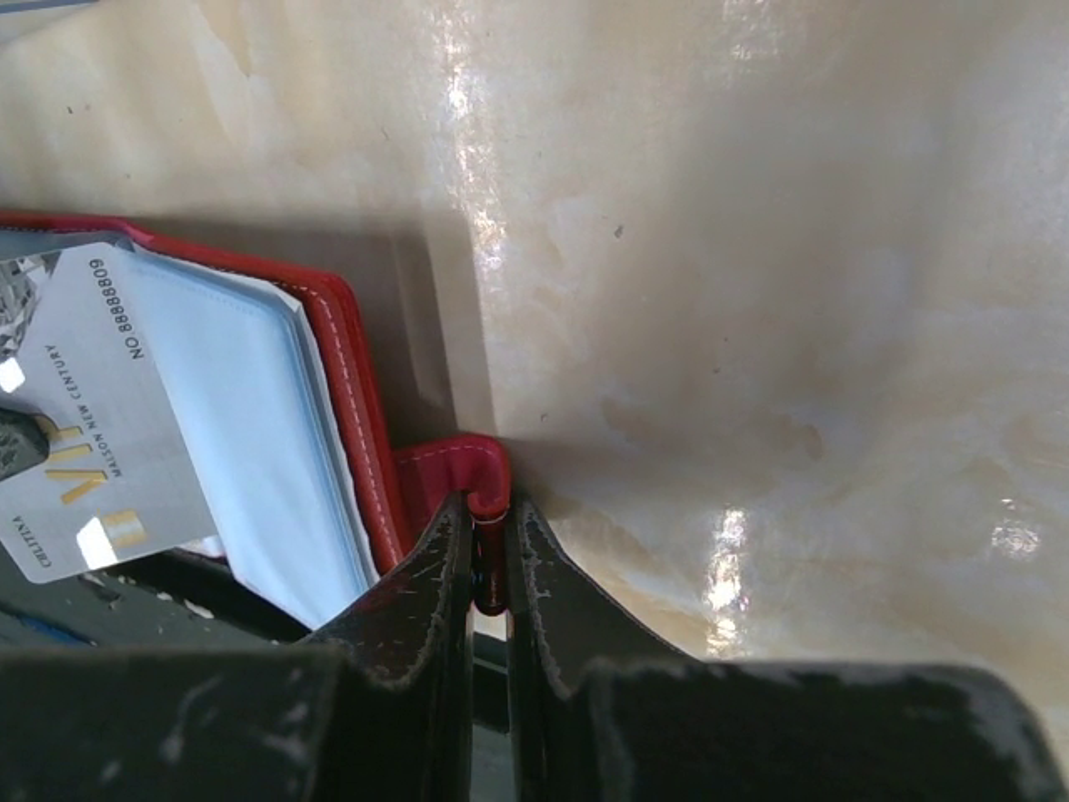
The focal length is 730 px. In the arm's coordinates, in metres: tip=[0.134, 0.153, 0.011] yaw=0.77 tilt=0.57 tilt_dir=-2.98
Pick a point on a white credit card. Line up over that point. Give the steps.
White credit card: pixel (15, 335)
Spot straight below the gripper: (501, 498)
Gap right in the picture ≈ -0.106 m
Gap up in the picture ≈ 0.026 m
Picture right, in the arm's axes = (cos(yaw), sin(yaw)) = (cos(0.77), sin(0.77)) = (0.718, 0.696)
Picture up, in the arm's axes = (-sin(yaw), cos(yaw)) = (-0.696, 0.718)
Move = gap right × picture right + gap up × picture up = -0.106 × (0.718, 0.696) + 0.026 × (-0.696, 0.718) = (-0.094, -0.055) m
New position = tip + move = (0.134, 0.153) + (-0.094, -0.055) = (0.040, 0.098) m
Length of the move = √((-0.094)² + (-0.055)²) = 0.109 m
Lined up to begin with (within 0.02 m)? 0.109 ≥ 0.02, so no
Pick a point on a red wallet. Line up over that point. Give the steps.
Red wallet: pixel (403, 480)
Spot straight below the gripper: (501, 498)
Gap right in the picture ≈ -0.016 m
Gap up in the picture ≈ 0.008 m
Picture right, in the arm's axes = (cos(yaw), sin(yaw)) = (cos(0.77), sin(0.77)) = (0.718, 0.696)
Picture up, in the arm's axes = (-sin(yaw), cos(yaw)) = (-0.696, 0.718)
Move = gap right × picture right + gap up × picture up = -0.016 × (0.718, 0.696) + 0.008 × (-0.696, 0.718) = (-0.017, -0.005) m
New position = tip + move = (0.134, 0.153) + (-0.017, -0.005) = (0.117, 0.148) m
Length of the move = √((-0.017)² + (-0.005)²) = 0.018 m
Lined up to begin with (within 0.02 m)? 0.018 < 0.02, so yes
